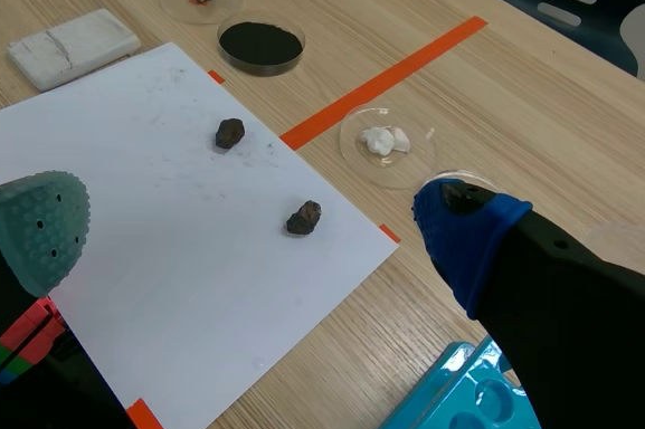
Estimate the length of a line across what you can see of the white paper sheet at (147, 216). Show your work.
Real span: about 21.1 cm
Edge pixels: (55, 303), (255, 116)
Span in pixels = sqrt((255 - 55)^2 + (303 - 116)^2) = 274 px
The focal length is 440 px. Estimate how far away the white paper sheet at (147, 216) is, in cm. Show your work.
Depth = focal length * real span / span in pixels = 440 * 21.1 / 274 = 33.9 cm
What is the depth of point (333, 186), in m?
0.357
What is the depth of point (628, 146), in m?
0.428
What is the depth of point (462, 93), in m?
0.443
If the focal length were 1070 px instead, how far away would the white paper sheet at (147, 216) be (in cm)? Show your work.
Depth = focal length * real span / span in pixels = 1070 * 21.1 / 274 = 82.4 cm
